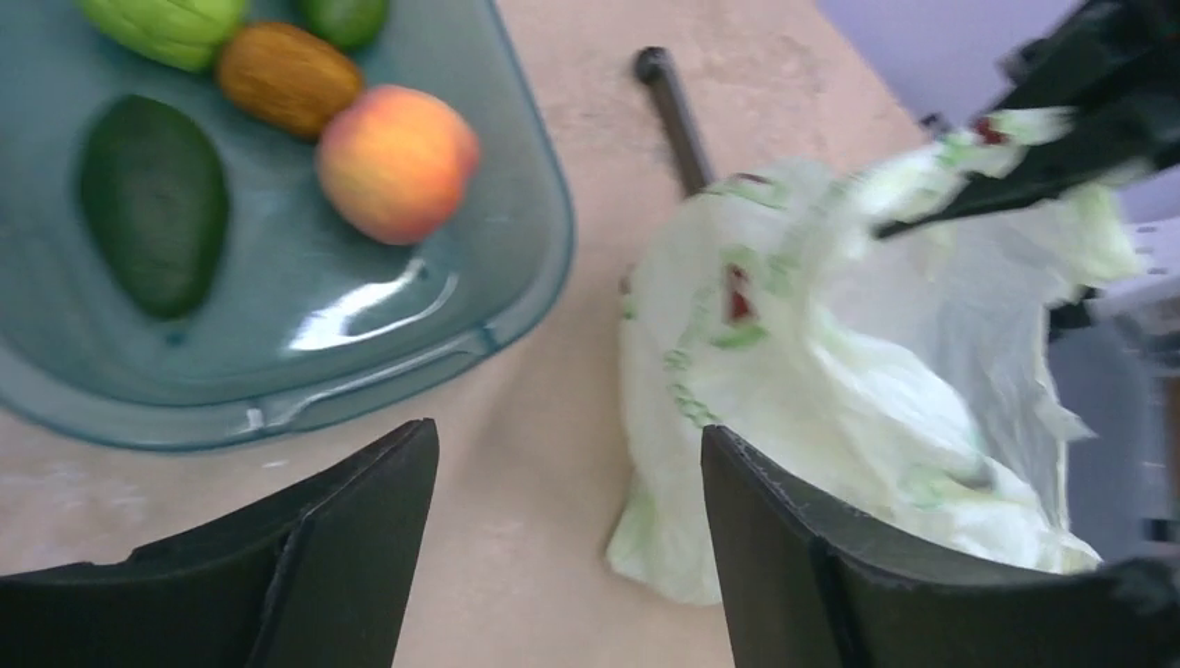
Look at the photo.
**A gripper sweeps horizontally across the image from the right edge to the left edge. Which does it pass first, the peach or the dark green avocado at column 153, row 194?**
the peach

**Once the image is turned upside down by a half-turn rotation, is the peach on the right or left of the dark green avocado?**
left

